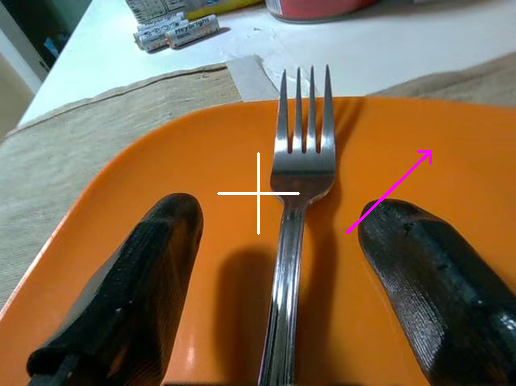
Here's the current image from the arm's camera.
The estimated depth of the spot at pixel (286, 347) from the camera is 8.8cm.
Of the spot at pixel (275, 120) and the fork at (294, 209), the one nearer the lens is the fork at (294, 209).
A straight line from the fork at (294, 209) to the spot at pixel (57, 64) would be 33.1cm long.
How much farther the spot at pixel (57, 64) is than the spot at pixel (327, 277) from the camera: 22.5cm.
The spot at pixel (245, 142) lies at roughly 14.4cm from the camera.
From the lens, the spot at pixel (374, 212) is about 9.6cm away.
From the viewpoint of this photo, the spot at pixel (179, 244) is 8.1cm away.
